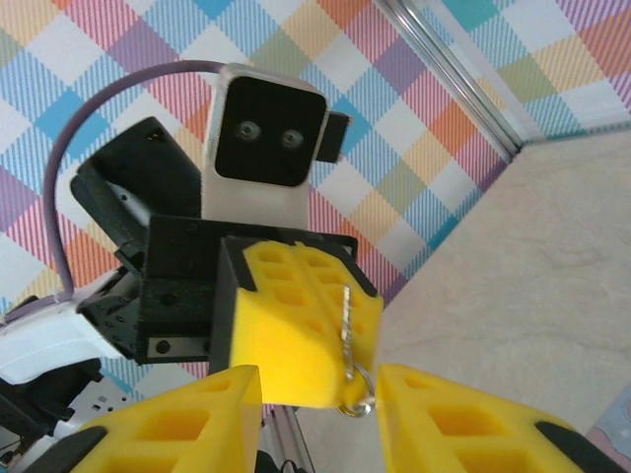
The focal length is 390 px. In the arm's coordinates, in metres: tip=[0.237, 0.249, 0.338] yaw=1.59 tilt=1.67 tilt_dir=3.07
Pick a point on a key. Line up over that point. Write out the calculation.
Key: at (346, 327)
Where the gripper would land: (346, 409)
Error right in the picture: about 0.010 m
Error up in the picture: about 0.016 m
Picture right, in the arm's axes = (cos(yaw), sin(yaw)) = (cos(1.59), sin(1.59)) = (-0.019, 1.000)
Picture up, in the arm's axes = (-sin(yaw), cos(yaw)) = (-1.000, -0.019)
Move = error right * picture right + error up * picture up = 0.010 * (-0.019, 1.000) + 0.016 * (-1.000, -0.019) = (-0.016, 0.010) m
Target = tip + move = (0.237, 0.249) + (-0.016, 0.010) = (0.221, 0.259) m
Length of the move = sqrt((-0.016)^2 + 0.010^2) = 0.019 m
Lined up before the move (within 0.02 m)? 0.019 < 0.02, so yes
